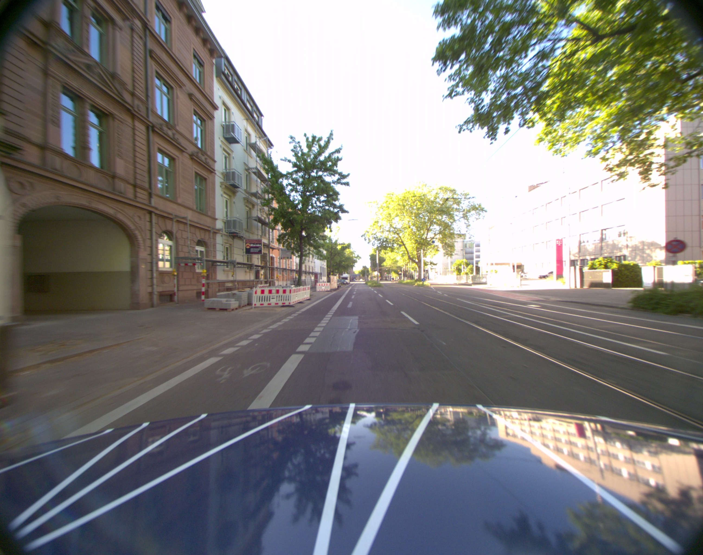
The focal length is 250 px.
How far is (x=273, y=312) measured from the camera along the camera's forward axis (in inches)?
489

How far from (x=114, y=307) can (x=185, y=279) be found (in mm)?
3192

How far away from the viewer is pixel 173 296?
41.5ft

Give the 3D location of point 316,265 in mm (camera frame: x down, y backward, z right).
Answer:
(-3290, -55051, -8156)

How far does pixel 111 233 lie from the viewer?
1063 cm

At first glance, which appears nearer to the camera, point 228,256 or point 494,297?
point 494,297

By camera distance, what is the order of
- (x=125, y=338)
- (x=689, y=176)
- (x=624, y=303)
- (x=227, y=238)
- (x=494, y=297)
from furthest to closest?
(x=689, y=176) > (x=227, y=238) > (x=494, y=297) > (x=624, y=303) > (x=125, y=338)

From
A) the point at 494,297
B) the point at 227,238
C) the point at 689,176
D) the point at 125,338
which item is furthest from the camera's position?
the point at 689,176

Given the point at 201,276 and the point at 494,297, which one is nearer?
the point at 201,276

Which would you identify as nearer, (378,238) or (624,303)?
(624,303)

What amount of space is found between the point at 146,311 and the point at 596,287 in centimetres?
3376

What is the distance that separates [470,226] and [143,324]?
5245 cm

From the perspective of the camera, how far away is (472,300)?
1468 centimetres

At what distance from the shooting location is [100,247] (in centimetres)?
1065

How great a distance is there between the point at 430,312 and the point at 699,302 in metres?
9.01

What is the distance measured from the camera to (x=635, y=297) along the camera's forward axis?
1092 centimetres

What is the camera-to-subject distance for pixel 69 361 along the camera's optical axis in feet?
15.7

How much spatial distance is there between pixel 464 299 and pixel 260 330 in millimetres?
11826

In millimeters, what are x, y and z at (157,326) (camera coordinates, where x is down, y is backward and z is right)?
(1531, -8256, -6537)

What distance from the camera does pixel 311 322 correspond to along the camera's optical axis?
968 cm

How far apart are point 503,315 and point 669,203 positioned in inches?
2052

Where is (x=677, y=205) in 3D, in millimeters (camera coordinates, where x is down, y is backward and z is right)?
(-11211, -36982, 48621)

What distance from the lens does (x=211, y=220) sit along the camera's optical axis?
1584 centimetres
